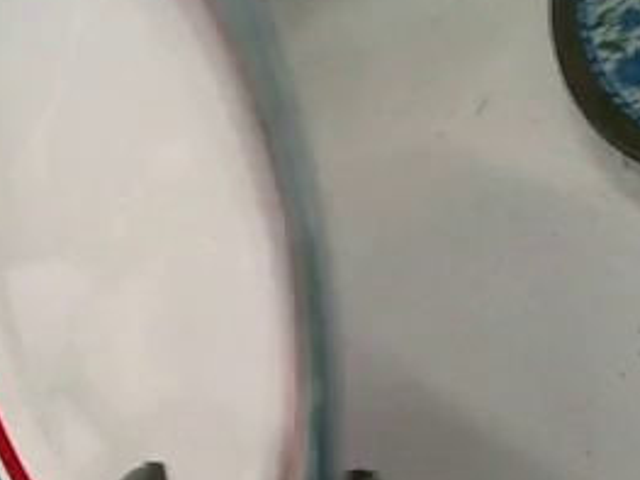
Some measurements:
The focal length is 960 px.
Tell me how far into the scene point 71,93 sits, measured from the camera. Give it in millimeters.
201
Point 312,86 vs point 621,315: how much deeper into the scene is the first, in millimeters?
158
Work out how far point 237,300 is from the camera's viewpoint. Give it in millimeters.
164
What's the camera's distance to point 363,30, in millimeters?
395
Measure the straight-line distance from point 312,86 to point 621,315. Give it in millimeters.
198
